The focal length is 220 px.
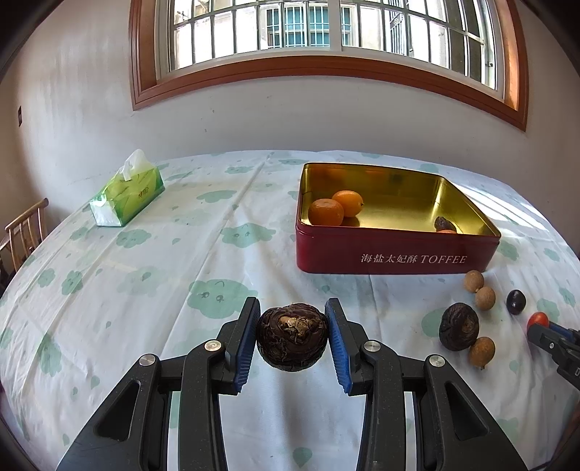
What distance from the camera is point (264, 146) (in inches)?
26.30

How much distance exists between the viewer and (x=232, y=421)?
10.5 centimetres

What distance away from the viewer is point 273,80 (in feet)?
1.742

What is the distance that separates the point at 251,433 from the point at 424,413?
0.336 feet

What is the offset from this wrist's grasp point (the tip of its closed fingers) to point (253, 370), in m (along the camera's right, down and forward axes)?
(-0.026, 0.051, 0.005)

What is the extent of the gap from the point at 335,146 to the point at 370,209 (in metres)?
0.425

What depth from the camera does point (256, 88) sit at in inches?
21.77

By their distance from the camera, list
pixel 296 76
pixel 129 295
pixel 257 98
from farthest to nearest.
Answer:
pixel 257 98 > pixel 296 76 > pixel 129 295

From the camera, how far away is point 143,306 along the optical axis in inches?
6.87

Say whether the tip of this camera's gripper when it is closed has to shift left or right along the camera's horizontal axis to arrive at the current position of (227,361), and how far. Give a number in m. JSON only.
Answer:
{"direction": "left", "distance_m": 0.024}

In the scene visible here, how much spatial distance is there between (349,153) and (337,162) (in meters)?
0.071

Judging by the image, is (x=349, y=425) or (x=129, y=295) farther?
(x=129, y=295)

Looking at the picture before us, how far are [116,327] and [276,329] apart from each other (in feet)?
0.563

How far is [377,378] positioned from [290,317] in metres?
0.051

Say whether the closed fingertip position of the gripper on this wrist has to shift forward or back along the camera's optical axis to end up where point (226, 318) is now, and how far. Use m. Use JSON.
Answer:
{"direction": "forward", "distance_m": 0.039}

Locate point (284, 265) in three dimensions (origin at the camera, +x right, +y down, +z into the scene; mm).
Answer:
(-7, 19, 218)

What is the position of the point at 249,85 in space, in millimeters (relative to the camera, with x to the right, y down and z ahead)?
(-130, -494, 547)

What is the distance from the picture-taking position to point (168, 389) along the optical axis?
0.063 meters

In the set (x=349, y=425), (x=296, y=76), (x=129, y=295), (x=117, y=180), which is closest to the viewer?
(x=349, y=425)

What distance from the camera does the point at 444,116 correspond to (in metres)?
0.494

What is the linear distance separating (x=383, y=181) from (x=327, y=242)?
202 mm

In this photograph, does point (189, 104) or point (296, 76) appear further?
point (189, 104)

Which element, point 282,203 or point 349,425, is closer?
point 349,425

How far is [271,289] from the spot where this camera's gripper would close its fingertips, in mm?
66

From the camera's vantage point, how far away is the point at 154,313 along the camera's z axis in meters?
0.169

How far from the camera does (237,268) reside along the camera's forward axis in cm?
21.6

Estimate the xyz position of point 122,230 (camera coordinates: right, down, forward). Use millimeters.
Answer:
(-270, -24, 281)
